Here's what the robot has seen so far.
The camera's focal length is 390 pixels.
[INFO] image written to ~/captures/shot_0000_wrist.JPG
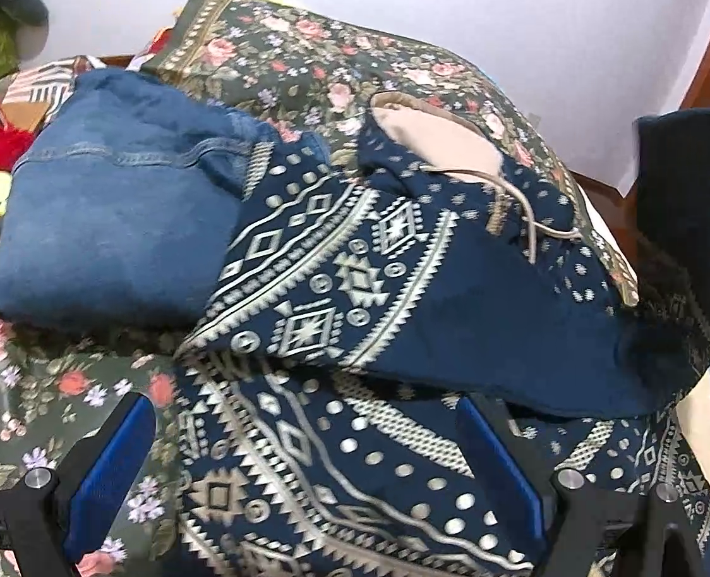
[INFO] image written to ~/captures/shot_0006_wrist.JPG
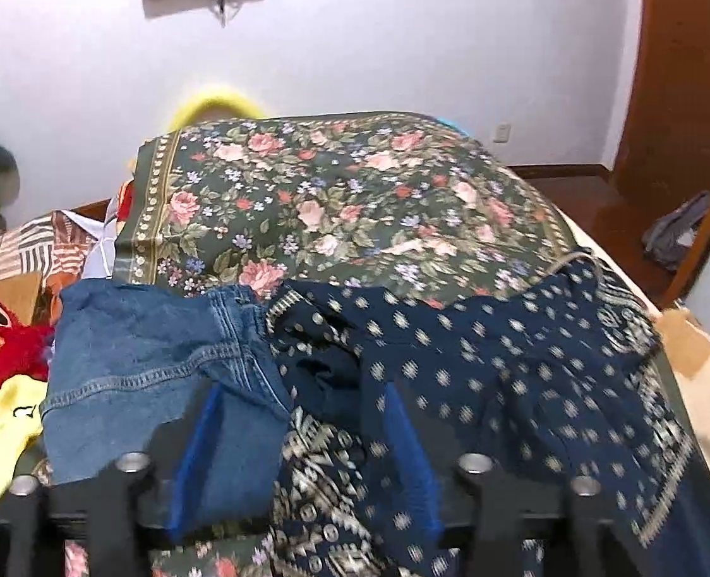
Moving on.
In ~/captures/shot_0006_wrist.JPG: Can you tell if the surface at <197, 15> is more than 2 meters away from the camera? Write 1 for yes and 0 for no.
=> 0
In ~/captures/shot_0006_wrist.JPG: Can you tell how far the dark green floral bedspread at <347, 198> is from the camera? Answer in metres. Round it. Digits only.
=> 0.60
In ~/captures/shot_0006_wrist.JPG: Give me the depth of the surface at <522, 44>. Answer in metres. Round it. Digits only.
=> 1.36
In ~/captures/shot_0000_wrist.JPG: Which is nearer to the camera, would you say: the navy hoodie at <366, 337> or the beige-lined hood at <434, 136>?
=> navy hoodie
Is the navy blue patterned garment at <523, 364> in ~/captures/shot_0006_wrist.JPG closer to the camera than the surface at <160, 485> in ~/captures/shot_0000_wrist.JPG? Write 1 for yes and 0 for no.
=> 0
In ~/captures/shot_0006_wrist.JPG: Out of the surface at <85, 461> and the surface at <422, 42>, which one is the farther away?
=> surface at <422, 42>
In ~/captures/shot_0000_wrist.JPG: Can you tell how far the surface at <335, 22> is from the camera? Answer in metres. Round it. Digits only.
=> 0.62
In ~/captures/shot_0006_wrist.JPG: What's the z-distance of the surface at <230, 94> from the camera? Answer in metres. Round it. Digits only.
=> 1.21
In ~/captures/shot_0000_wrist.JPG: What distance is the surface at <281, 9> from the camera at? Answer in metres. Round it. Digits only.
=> 0.55
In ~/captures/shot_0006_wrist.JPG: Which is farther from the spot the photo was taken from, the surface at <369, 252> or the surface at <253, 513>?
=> surface at <369, 252>
